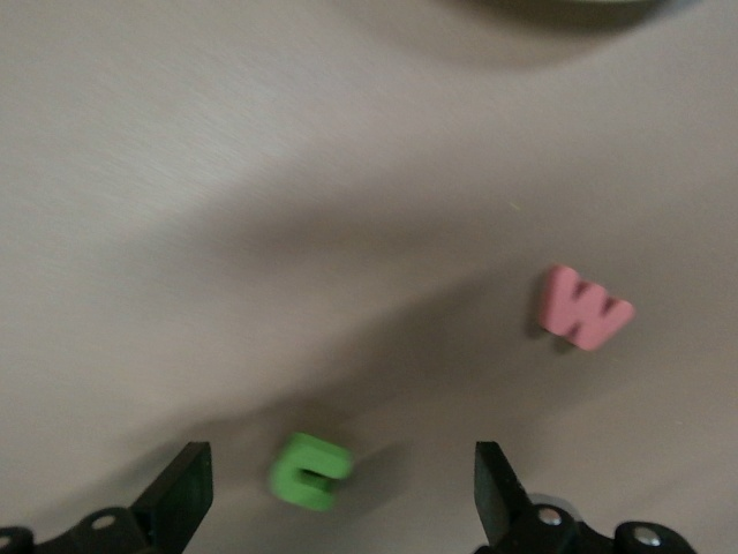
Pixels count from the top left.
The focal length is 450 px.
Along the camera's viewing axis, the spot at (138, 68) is 0.135 metres out.
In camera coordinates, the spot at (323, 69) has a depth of 0.143 metres.
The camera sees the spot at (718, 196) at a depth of 0.172 metres.
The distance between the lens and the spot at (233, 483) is 0.164 metres.
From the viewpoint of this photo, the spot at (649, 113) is 0.161 metres away.
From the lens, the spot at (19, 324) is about 0.144 metres away.
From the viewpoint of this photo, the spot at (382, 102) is 0.147 metres away.
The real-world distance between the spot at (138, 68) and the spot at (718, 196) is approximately 0.211 metres.
